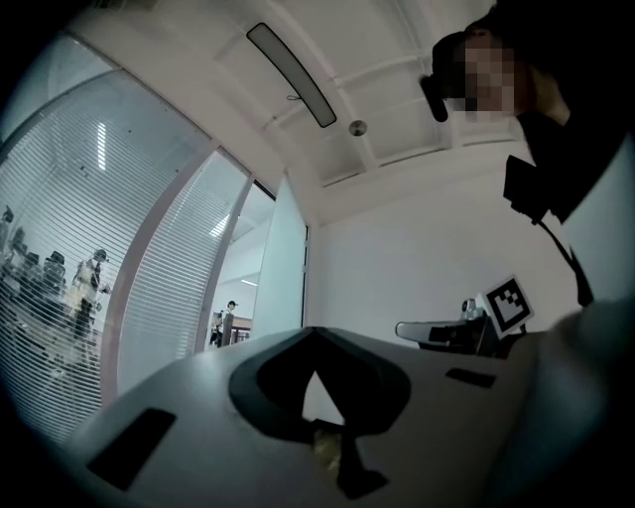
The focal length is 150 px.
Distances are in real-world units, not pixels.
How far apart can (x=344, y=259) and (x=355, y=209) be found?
0.780 m

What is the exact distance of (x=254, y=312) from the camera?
23.69 inches

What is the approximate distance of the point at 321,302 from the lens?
1.598 metres

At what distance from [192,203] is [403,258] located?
1.771 m

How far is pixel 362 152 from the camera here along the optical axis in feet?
6.549

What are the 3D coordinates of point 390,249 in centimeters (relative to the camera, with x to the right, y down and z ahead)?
(77.2, -4.2, 147.3)

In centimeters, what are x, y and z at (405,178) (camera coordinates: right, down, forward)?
(125.7, -107.2, 181.3)

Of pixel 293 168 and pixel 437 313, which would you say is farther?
pixel 293 168

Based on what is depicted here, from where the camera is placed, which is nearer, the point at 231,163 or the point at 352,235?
the point at 231,163

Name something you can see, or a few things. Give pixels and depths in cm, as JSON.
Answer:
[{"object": "narrow panel", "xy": [285, 273], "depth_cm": 104.0}]

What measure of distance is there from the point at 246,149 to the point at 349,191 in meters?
1.591

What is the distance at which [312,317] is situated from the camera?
142.5 cm

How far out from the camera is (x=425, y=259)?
1255 mm

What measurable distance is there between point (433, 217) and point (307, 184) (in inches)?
69.15

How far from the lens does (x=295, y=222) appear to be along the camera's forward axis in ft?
4.465

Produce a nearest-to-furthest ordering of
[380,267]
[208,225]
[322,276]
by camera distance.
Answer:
[208,225]
[380,267]
[322,276]

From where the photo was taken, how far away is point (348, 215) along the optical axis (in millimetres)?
2018

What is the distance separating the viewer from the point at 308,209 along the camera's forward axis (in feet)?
6.475
